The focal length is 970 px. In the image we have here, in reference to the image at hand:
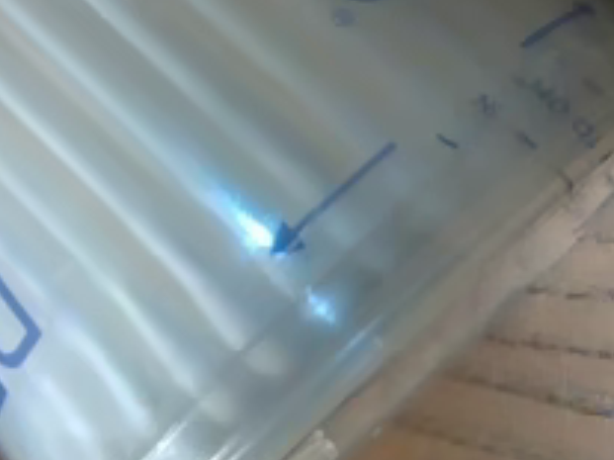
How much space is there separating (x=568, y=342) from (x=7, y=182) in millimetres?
90

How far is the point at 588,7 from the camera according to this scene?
2.91 inches

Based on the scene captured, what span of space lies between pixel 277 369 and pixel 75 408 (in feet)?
0.054

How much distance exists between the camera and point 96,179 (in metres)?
0.068

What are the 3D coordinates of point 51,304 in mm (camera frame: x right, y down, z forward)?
(-18, 5, 71)

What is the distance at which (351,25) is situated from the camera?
2.68 inches

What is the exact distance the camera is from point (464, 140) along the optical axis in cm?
6.5

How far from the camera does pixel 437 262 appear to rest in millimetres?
64

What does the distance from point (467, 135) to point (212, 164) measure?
17 millimetres

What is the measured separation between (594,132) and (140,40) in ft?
0.108

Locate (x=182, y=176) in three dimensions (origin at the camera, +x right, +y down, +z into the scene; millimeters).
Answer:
(-8, -4, 66)

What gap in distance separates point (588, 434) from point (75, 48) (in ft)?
0.333

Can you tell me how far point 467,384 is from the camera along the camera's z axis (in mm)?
151

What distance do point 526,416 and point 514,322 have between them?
1.6cm

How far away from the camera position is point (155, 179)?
6.7 cm

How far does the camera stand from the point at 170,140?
6.7cm

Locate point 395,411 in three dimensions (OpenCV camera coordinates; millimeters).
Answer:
(15, 30, 162)

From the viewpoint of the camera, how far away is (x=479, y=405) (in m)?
0.151
